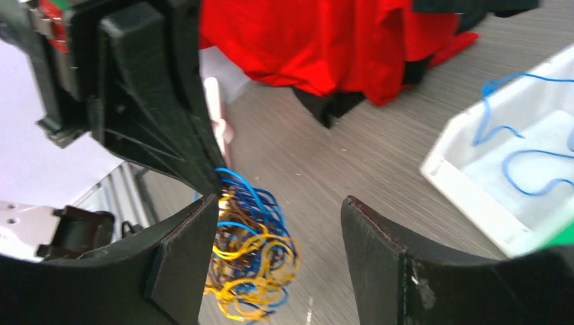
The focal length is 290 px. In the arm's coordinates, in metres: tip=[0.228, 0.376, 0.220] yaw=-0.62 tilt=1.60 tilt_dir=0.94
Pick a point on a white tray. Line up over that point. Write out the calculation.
White tray: at (543, 111)
Going straight down, the gripper lands at: (360, 310)
Offset right in the picture ~ 0.234 m
Offset up in the picture ~ 0.166 m
Picture right, in the arm's axes = (cos(yaw), sin(yaw)) = (cos(-0.62), sin(-0.62)) = (0.814, -0.581)
Picture up, in the arm's axes = (-sin(yaw), cos(yaw)) = (0.581, 0.814)
Move = offset right * picture right + offset up * picture up = 0.234 * (0.814, -0.581) + 0.166 * (0.581, 0.814) = (0.287, -0.001) m
New position = tip + move = (0.228, 0.376) + (0.287, -0.001) = (0.515, 0.375) m
Distance to move = sqrt(0.287**2 + (-0.001)**2) = 0.287 m
Already lined up (within 0.02 m)? 0.287 >= 0.02, so no
